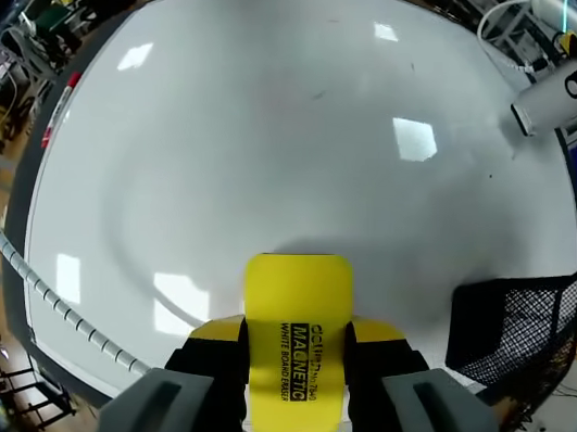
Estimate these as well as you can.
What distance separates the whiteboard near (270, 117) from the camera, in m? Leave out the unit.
0.164
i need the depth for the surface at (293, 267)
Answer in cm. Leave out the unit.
9.3
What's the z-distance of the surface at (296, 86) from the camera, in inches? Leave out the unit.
6.8
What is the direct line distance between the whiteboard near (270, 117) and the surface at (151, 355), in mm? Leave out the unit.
201
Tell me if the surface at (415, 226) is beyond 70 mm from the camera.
Yes
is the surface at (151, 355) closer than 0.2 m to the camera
Yes
